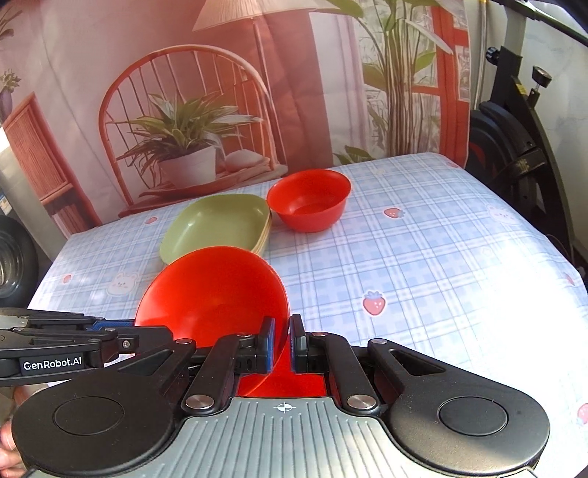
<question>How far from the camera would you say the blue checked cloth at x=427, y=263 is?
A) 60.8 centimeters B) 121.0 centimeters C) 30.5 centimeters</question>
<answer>C)</answer>
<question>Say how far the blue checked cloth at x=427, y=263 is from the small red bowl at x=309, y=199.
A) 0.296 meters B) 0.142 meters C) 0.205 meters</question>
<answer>C)</answer>
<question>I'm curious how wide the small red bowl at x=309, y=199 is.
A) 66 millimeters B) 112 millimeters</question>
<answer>B)</answer>
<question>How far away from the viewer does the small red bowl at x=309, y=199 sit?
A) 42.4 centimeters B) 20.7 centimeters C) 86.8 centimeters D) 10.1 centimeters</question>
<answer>A)</answer>
